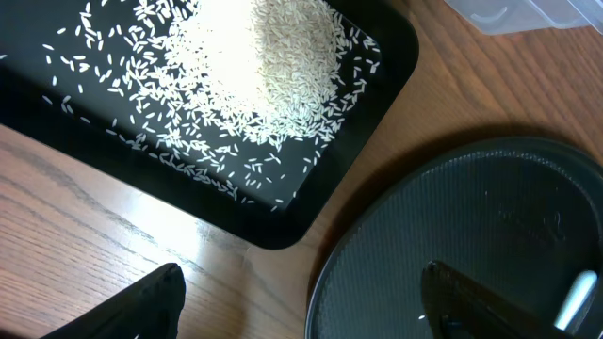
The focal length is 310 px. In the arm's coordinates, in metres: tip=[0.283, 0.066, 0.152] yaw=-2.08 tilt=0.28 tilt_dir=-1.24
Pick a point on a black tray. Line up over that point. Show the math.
Black tray: at (275, 229)
Going straight down, the gripper lands at: (265, 163)
Offset right in the image: about 0.007 m
Offset up in the image: about -0.052 m
Image right, in the arm's axes = (cos(yaw), sin(yaw)) = (cos(-2.08), sin(-2.08)) = (-0.487, -0.873)
Image up, in the arm's axes = (-sin(yaw), cos(yaw)) = (0.873, -0.487)
Move = offset right * image right + offset up * image up = 0.007 * (-0.487, -0.873) + (-0.052) * (0.873, -0.487) = (-0.049, 0.019) m
Target = tip + move = (0.283, 0.066) + (-0.049, 0.019) = (0.234, 0.085) m
Distance to move = sqrt((-0.049)^2 + 0.019^2) = 0.053 m
Already lined up (within 0.02 m)? 0.053 >= 0.02, so no
